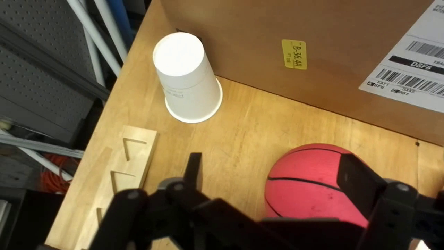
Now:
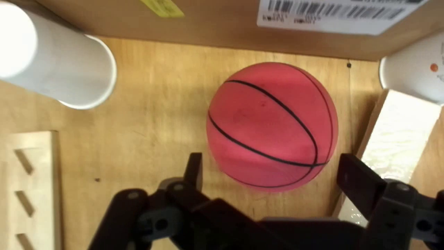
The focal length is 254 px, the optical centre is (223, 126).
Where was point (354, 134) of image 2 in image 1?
hidden
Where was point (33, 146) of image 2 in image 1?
[139, 140]
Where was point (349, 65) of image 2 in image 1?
[417, 144]
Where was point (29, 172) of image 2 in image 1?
[127, 158]
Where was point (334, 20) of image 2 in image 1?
[424, 95]
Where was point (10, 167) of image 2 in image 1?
[115, 151]
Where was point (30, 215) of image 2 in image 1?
hidden
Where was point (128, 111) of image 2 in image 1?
[221, 133]
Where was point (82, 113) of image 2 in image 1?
[184, 125]
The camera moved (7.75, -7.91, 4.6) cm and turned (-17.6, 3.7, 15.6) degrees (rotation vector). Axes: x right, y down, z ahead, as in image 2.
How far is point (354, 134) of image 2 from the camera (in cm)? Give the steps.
Match in image 1: hidden, so can't triangulate
Depth by eye ≈ 29.3 cm
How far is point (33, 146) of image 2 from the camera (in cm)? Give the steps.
Match in image 1: (139, 140)
Lens distortion: small
Corrected for the turn = (139, 140) rotated by (17.6, -3.7, -15.6) degrees = (115, 87)
Parallax in x = 115 - 33 = 82 px
Pixels from centre = 115 - 223 = -108 px
Depth = (focal length × move right - pixels from centre × move ahead) / parallax = (254 × 7.75 - (-108) × 4.6) / 82 = (1968.5 - (-496.8)) / 82 = 2465.3 / 82 = 30.1 cm
